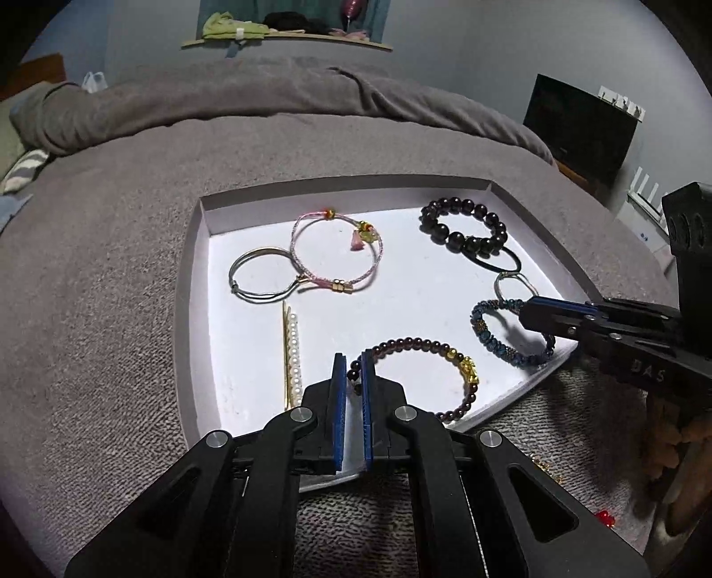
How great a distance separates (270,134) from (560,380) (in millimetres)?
500

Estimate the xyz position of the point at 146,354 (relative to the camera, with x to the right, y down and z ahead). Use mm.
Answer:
(-117, 34, 117)

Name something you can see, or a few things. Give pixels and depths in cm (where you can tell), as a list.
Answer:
- grey blanket (111, 276)
- blue beaded bracelet (484, 331)
- pink cord bracelet (336, 248)
- pearl hair clip (292, 351): 14.0 cm
- large black bead bracelet (463, 219)
- grey cord bracelet (263, 276)

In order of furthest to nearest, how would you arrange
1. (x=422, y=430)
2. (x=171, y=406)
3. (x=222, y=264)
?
(x=222, y=264) → (x=171, y=406) → (x=422, y=430)

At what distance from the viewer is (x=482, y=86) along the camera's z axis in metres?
1.547

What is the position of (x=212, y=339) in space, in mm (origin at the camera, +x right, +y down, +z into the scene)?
(-80, 25, 136)

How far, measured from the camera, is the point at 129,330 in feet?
0.409

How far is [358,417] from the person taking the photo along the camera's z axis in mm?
121

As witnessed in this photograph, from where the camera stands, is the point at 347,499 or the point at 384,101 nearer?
the point at 347,499

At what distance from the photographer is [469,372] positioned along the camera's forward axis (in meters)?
0.140

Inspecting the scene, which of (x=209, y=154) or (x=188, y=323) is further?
(x=209, y=154)

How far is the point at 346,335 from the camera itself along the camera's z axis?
0.496ft

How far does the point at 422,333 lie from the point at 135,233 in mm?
254

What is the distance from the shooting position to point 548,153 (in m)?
0.723

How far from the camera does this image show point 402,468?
6.4cm

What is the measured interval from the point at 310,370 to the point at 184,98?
2.247ft

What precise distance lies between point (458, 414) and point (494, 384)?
33 mm

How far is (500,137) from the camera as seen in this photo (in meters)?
0.665
